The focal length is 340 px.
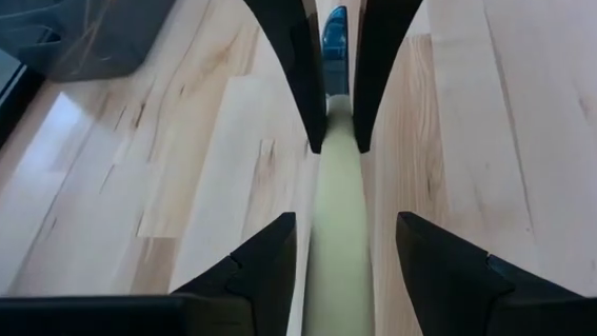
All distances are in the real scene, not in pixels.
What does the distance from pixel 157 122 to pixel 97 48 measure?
0.309 ft

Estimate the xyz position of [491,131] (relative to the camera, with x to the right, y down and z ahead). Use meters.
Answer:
(0.126, -0.024, 0.215)

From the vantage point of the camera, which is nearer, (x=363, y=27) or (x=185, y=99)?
(x=363, y=27)

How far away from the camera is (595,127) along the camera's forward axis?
0.647 feet

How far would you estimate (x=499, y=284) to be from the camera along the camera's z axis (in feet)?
0.197

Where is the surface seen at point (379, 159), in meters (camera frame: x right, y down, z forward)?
(0.055, -0.006, 0.227)

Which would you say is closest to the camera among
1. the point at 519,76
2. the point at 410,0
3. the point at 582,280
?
the point at 410,0

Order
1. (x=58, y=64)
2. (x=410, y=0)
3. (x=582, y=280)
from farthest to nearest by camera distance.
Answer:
(x=58, y=64), (x=582, y=280), (x=410, y=0)

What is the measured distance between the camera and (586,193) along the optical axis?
7.13 inches

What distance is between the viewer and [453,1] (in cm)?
28.0

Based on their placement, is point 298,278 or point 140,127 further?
point 140,127

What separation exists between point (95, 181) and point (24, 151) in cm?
10.3

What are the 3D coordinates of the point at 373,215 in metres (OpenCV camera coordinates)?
(0.047, 0.029, 0.209)

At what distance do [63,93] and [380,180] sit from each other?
13.29 inches

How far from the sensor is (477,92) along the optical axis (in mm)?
232

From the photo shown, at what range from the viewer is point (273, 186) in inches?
9.43

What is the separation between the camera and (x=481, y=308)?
6.0 cm

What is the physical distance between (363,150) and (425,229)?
4.7 centimetres

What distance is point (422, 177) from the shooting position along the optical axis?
21.2 cm

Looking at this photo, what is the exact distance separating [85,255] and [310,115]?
0.220 meters

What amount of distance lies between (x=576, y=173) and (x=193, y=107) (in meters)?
0.281

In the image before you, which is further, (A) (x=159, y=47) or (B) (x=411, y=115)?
(A) (x=159, y=47)

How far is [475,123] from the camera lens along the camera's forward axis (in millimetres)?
220
